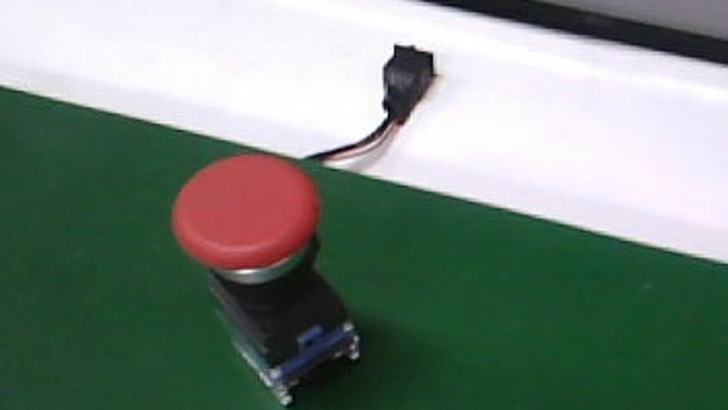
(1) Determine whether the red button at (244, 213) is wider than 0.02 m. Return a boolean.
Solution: True
